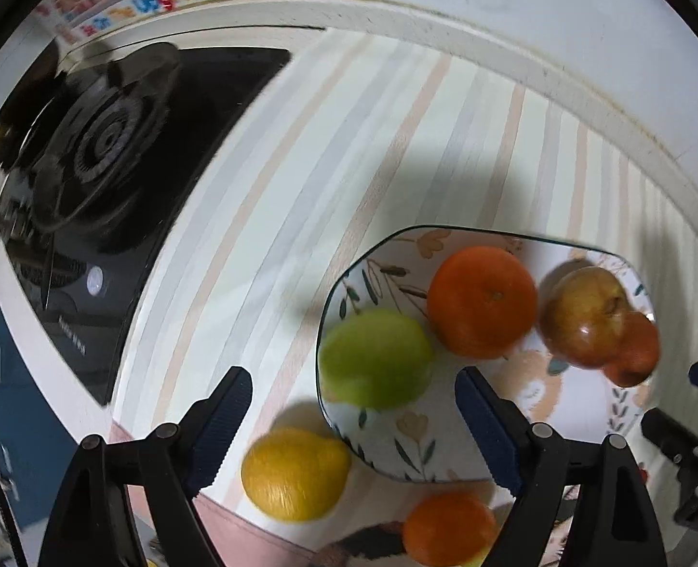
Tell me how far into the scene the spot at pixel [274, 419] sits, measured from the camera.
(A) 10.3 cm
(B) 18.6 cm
B

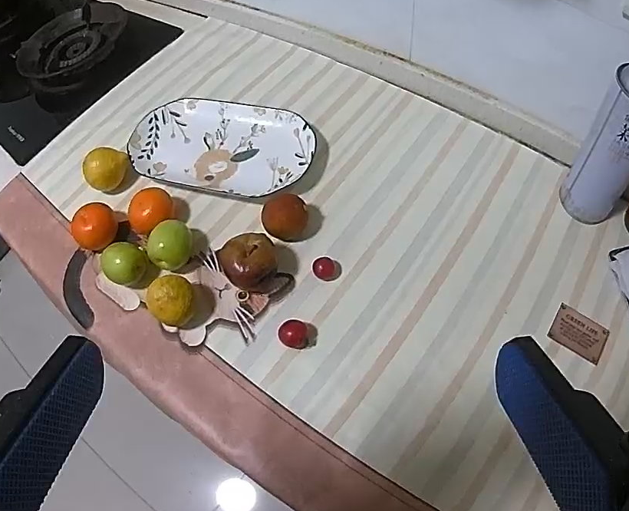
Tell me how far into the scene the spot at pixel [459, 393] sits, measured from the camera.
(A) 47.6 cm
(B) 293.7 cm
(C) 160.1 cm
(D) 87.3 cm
A

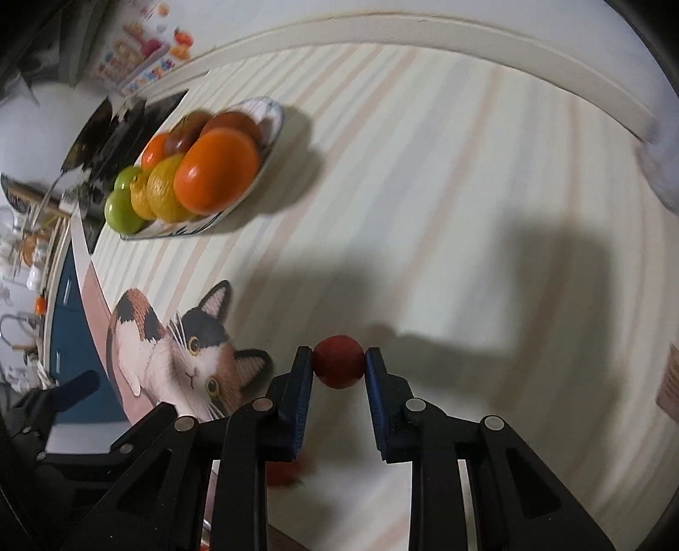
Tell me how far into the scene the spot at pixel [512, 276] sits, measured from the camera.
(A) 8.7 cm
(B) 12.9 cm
B

